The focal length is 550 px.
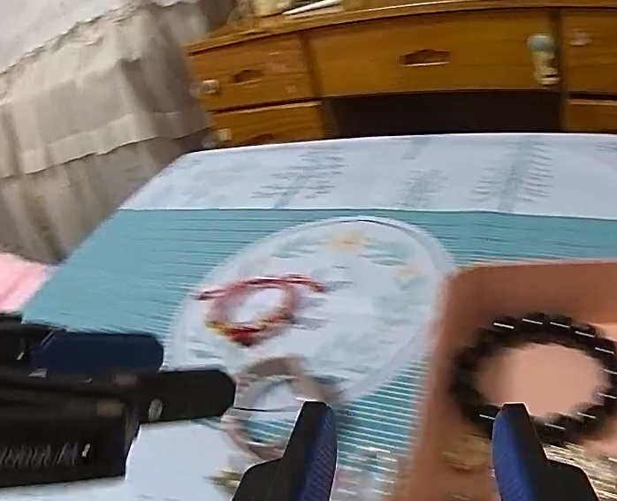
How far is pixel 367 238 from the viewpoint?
1.372 ft

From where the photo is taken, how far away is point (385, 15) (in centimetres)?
93.8

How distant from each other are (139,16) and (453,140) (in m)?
1.07

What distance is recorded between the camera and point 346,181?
0.51m

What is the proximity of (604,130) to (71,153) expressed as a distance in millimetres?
1394

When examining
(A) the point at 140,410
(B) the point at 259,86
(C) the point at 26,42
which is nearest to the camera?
(A) the point at 140,410

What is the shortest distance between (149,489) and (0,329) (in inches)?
5.65

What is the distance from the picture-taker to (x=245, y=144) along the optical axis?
1.30 meters

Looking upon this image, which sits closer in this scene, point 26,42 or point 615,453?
point 615,453

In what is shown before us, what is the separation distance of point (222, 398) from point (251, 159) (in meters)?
0.48

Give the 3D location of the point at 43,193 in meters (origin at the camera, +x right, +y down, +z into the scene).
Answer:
(-0.906, -0.203, 1.681)

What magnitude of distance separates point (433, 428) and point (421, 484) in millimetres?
32

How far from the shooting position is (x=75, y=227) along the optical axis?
1.67m

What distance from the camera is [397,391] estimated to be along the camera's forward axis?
0.925 feet

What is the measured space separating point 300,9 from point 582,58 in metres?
0.63

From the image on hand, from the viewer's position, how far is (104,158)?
4.709 feet

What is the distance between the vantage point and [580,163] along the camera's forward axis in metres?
0.42

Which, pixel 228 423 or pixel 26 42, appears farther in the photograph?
pixel 26 42

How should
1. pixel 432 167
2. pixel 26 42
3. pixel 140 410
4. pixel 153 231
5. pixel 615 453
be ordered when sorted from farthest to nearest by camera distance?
1. pixel 26 42
2. pixel 153 231
3. pixel 432 167
4. pixel 615 453
5. pixel 140 410

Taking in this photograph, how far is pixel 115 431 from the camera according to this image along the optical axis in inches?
4.84

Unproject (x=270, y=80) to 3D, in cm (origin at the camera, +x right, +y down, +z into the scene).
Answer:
(-9.1, -37.2, 115.7)

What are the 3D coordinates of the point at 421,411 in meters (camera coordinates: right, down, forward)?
(0.045, 0.066, 0.214)
